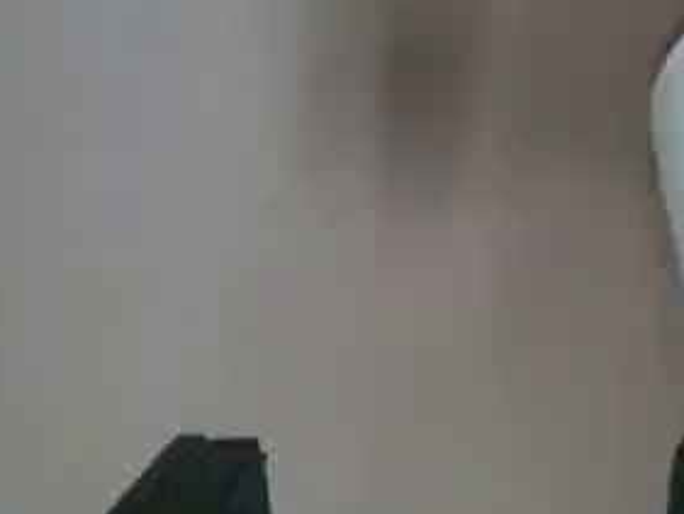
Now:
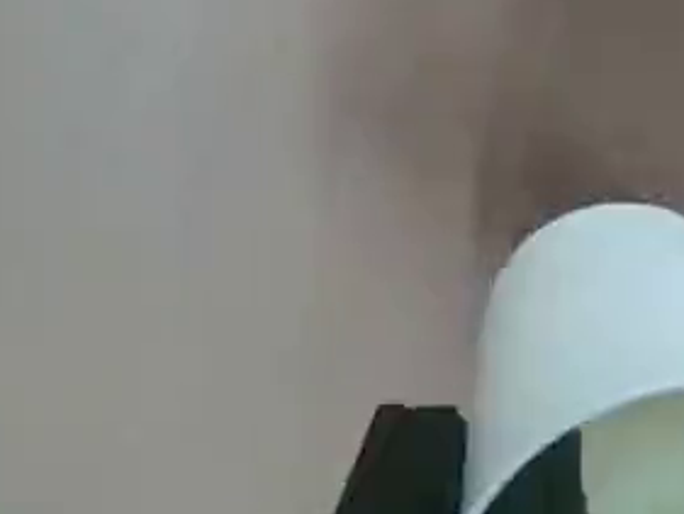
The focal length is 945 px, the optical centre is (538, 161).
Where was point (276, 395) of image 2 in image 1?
[403, 272]
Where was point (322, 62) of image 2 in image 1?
out of view
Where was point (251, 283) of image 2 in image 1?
[386, 164]
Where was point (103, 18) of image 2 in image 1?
out of view
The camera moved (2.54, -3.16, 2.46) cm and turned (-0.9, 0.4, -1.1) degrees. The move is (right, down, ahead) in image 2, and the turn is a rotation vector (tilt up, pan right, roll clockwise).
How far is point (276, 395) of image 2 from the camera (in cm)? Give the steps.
Match in image 1: (403, 272)
Lens distortion: small
With the camera's turn undone = (403, 272) rotated by (0.9, -0.4, 1.1) degrees = (395, 254)
Parallax in y = 254 − 395 = -141 px
Pixels from centre = 254 − 161 = 93 px
Depth = (focal length × move down − pixels from centre × move ahead) / parallax = (945 × (-3.16) − 93 × 2.46) / (-141) = (-2986.2 − 228.78) / (-141) = -3214.98 / (-141) = 22.8 cm
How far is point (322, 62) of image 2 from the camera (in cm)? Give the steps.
Match in image 1: out of view, so can't triangulate
Depth ≈ 19.7 cm
